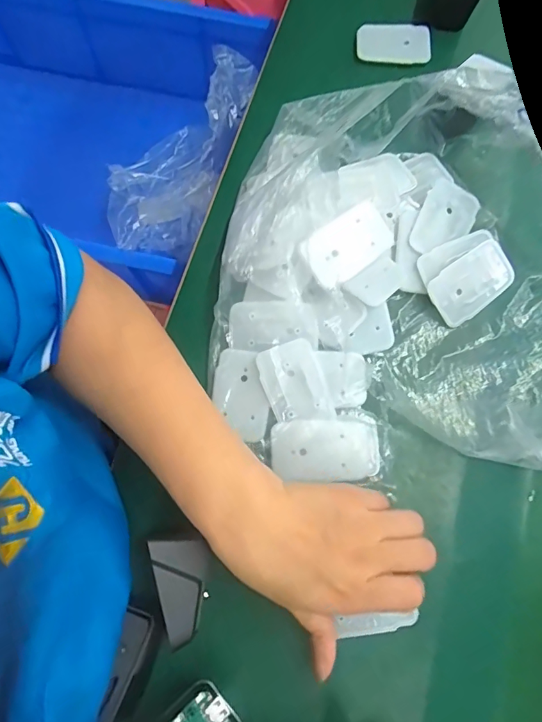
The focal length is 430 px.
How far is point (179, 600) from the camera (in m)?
0.27
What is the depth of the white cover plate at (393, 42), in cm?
41.6
